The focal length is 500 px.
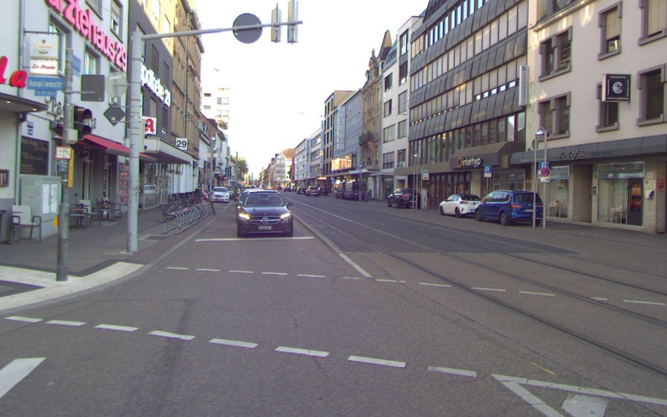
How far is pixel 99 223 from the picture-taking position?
56.9ft

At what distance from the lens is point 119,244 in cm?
1258

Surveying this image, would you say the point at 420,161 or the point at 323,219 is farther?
the point at 420,161

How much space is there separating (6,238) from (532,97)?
28896 millimetres

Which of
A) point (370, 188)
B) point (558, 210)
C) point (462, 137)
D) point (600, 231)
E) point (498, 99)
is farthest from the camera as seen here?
point (370, 188)

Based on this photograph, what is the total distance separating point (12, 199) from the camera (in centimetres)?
1242

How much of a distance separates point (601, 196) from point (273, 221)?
1824cm

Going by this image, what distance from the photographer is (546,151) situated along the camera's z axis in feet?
89.1

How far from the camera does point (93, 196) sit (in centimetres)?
1951

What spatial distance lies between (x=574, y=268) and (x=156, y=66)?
27.6 m

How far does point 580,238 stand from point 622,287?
11327 mm

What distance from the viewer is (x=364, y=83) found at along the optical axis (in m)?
74.6

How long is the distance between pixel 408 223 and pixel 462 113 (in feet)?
72.4

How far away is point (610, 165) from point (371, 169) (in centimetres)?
4345

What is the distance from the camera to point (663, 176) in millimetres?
22094

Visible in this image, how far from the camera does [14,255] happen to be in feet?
32.5

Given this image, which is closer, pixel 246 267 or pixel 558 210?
pixel 246 267

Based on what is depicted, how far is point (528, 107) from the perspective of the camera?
31.9 metres

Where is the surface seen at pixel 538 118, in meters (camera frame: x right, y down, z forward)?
(12.11, -5.14, 30.88)

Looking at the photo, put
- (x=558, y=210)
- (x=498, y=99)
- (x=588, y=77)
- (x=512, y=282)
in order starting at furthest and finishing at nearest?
1. (x=498, y=99)
2. (x=558, y=210)
3. (x=588, y=77)
4. (x=512, y=282)

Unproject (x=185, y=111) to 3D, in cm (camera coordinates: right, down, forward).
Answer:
(-1334, -840, 4396)

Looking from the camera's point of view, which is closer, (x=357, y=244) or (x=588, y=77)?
(x=357, y=244)

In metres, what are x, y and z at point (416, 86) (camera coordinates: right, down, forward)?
(8.42, -12.16, 52.37)
